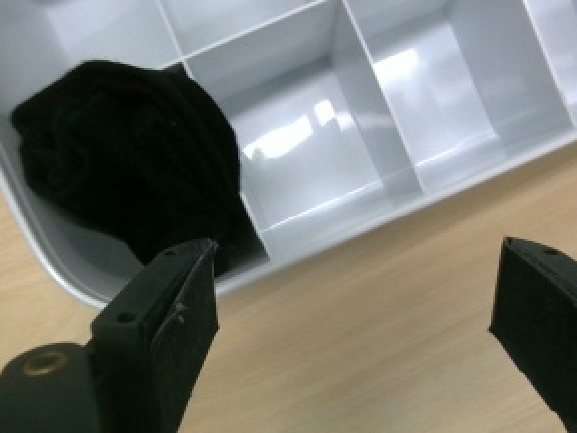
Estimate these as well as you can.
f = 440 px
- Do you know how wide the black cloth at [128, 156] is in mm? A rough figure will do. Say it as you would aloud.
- eighty-two millimetres
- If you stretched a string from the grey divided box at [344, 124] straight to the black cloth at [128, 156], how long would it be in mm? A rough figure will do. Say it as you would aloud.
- one hundred seven millimetres
